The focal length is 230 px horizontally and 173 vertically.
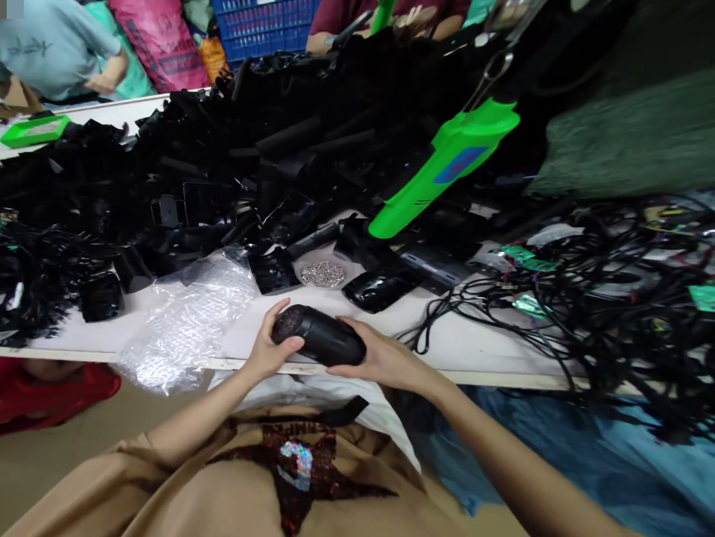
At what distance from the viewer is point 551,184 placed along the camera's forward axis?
510 mm

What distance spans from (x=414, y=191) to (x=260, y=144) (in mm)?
269

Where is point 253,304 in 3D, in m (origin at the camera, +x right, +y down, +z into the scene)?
(-0.178, 0.086, 0.388)

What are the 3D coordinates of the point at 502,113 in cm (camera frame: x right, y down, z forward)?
(8.3, -12.8, 19.3)

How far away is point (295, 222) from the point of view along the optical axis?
1.477ft

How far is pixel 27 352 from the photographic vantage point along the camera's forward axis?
0.807ft

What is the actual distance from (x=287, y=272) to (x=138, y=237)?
376 mm

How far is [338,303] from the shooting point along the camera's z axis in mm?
429

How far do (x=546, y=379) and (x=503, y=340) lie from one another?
6.8 cm

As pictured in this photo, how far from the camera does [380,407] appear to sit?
47.7 cm

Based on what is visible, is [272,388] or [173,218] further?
[272,388]

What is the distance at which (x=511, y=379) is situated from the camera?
0.425 m

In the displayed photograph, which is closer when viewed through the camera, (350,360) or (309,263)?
(350,360)

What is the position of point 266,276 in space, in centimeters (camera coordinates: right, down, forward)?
(-16.4, 2.1, 41.7)

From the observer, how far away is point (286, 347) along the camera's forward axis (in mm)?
269

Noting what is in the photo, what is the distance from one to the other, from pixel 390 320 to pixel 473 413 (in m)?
0.164

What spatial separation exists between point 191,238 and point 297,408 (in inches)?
16.78

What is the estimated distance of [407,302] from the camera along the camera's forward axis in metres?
0.463

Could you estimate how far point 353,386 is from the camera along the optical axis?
1.592 ft

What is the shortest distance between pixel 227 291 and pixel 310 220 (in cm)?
24.5

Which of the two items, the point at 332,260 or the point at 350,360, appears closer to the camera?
the point at 350,360
